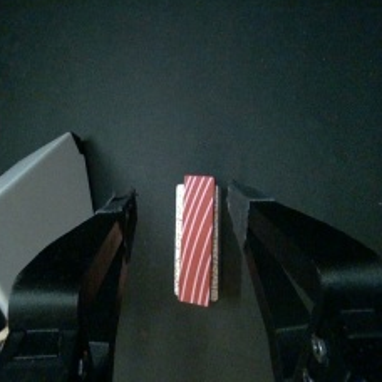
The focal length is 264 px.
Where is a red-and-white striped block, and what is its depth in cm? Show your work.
Pixel: (201, 238)
Opposite edges: (183, 240), (212, 241)
Size in the image = √((212 - 183)² + (241 - 240)²) = 29 px
Physical size ≈ 2.0 cm
Distance = focal length × physical size / size in the image = 264 × 2.0 / 29 = 18.2 cm
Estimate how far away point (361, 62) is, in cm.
19.1
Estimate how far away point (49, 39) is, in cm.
30.2
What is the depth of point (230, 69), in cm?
22.6
